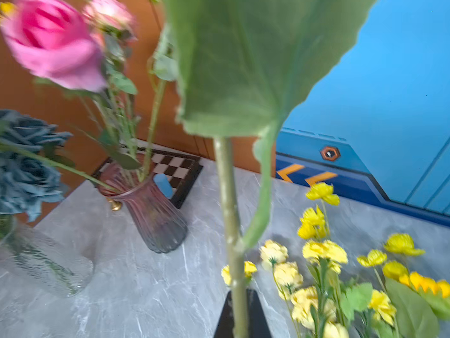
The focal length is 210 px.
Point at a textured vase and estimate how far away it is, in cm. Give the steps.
Pixel: (33, 256)
Edges: (0, 239), (87, 283)
Apparent span = sqrt((87 - 0)^2 + (283 - 239)^2) = 97 px
Physical span ≈ 19.0 cm
Depth = focal length * physical span / apparent span = 210 * 19.0 / 97 = 41.1 cm
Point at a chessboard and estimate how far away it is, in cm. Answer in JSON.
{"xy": [179, 165], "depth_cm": 64.5}
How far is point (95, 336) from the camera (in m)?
0.419
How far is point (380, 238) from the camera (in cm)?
47.8
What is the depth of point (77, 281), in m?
0.466
